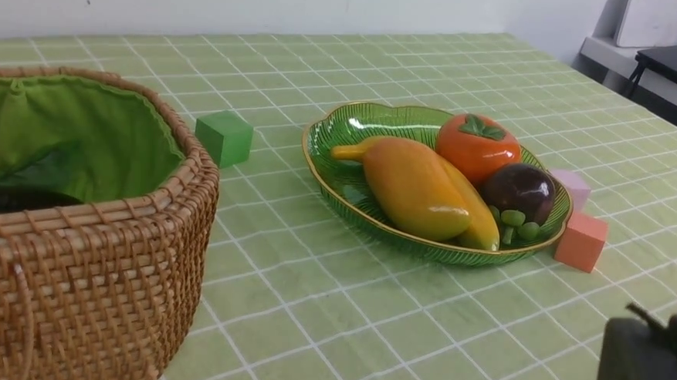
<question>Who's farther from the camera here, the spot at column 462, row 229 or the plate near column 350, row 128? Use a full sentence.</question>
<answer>Comparing the plate near column 350, row 128 and the spot at column 462, row 229, the more distant object is the plate near column 350, row 128.</answer>
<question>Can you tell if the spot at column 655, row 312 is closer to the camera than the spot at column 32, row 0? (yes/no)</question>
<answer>yes</answer>
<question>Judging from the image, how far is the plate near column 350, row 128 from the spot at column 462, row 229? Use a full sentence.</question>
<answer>The real-world distance between the plate near column 350, row 128 and the spot at column 462, row 229 is approximately 168 millimeters.</answer>
